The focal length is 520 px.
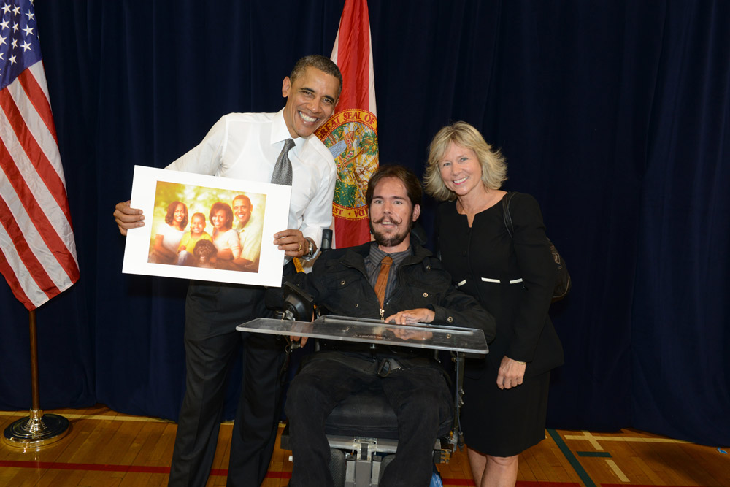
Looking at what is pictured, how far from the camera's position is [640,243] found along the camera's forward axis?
148 inches

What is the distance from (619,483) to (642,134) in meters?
2.32

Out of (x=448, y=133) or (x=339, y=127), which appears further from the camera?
(x=339, y=127)

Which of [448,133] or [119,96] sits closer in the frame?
[448,133]

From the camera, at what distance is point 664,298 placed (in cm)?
378

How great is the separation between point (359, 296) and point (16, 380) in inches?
115

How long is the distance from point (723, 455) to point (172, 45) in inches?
189

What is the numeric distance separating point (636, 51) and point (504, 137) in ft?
3.53

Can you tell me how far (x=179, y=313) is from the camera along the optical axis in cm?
375

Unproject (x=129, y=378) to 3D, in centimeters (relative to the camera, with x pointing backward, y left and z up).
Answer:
(-387, 175, -101)

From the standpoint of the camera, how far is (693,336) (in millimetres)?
3744

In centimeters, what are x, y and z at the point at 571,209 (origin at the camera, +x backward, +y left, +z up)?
(-371, -148, 24)

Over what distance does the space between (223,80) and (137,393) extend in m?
2.36

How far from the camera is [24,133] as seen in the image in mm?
3229

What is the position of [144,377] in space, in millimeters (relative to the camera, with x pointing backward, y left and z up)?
(-3883, 1644, -1003)

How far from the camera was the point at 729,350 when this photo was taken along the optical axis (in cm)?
382

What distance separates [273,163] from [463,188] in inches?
37.3

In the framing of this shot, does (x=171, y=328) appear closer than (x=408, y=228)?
No

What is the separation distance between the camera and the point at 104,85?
3654 millimetres

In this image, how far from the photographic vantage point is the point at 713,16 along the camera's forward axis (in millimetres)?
3557

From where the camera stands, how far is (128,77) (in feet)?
11.8
